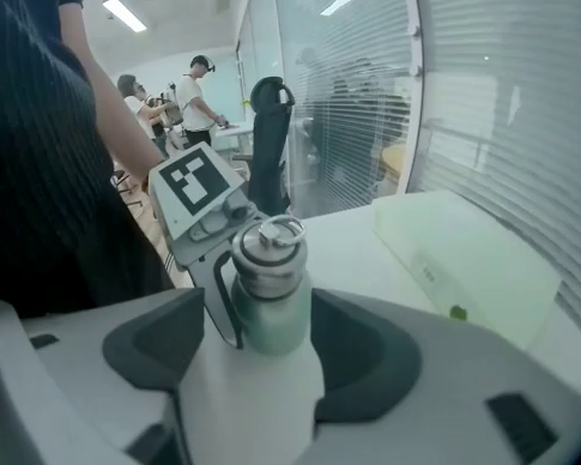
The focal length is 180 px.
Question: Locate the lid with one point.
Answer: (268, 258)

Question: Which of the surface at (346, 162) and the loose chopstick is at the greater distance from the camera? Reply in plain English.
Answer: I'd need a view that shows the loose chopstick, and this one doesn't.

